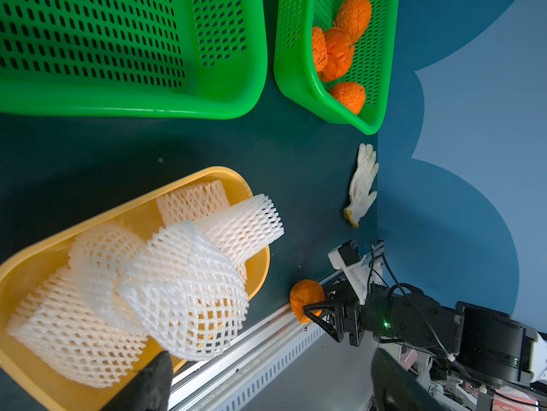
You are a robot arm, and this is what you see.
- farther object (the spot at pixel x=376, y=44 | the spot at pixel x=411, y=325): the spot at pixel x=376, y=44
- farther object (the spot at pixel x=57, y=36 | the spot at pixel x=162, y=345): the spot at pixel x=57, y=36
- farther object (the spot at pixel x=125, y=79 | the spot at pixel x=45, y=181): the spot at pixel x=125, y=79
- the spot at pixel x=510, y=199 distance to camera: 547 millimeters
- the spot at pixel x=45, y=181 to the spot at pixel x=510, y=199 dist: 836 millimeters
